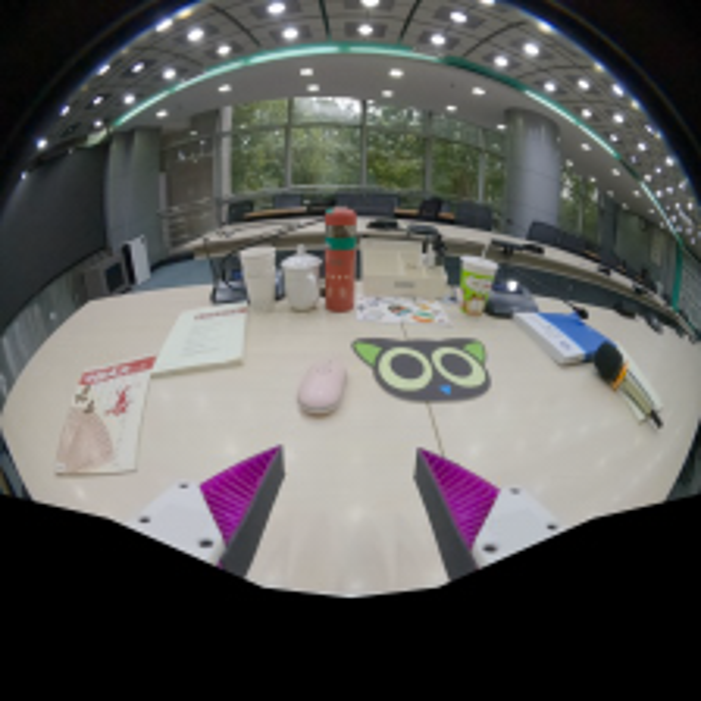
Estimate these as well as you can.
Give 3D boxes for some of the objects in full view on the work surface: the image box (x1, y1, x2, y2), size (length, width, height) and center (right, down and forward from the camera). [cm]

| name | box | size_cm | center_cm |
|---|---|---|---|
| pink computer mouse | [297, 360, 347, 413] | [9.1, 5.4, 2.8] | [-3.5, 5.1, 37.2] |

